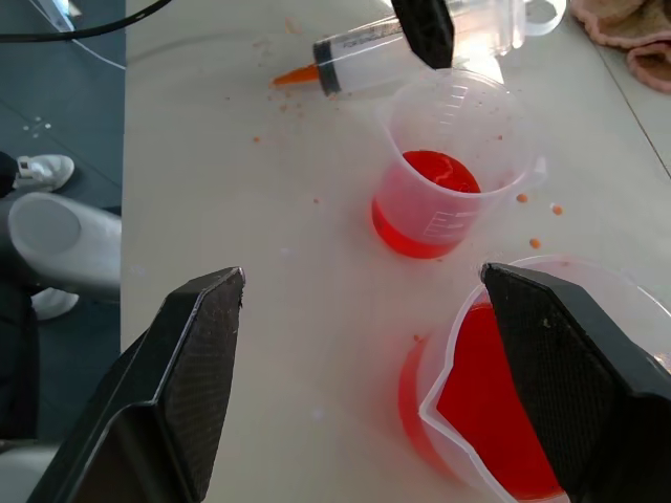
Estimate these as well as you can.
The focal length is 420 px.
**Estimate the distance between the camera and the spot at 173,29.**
~334mm

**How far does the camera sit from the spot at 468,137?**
~248mm

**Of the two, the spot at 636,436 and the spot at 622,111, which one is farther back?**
the spot at 622,111

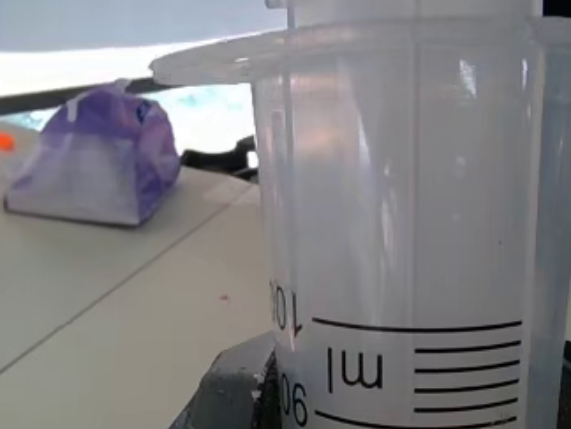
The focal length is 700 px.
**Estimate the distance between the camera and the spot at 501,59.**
~68mm

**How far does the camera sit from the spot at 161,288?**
~447mm

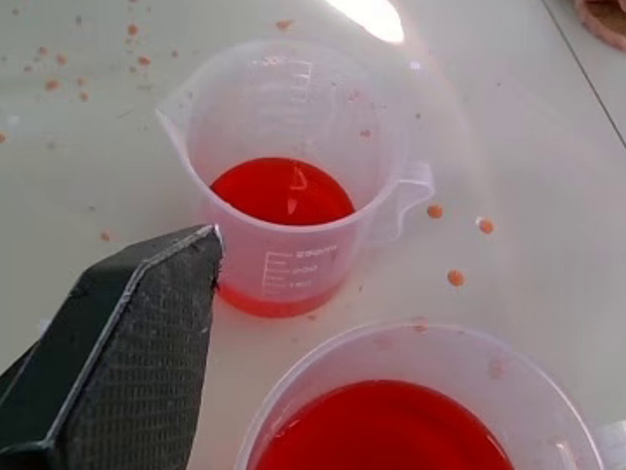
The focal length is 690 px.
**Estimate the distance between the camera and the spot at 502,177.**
~342mm

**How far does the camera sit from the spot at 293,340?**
~288mm

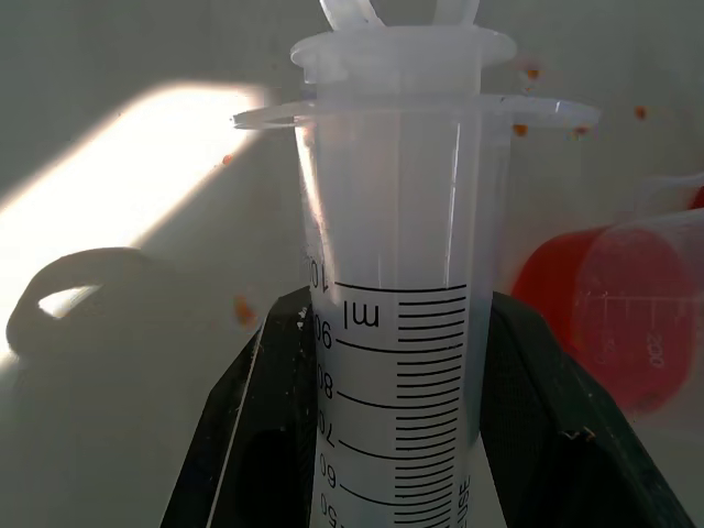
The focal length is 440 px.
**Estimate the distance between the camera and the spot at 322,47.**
~73mm

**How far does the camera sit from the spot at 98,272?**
~121mm

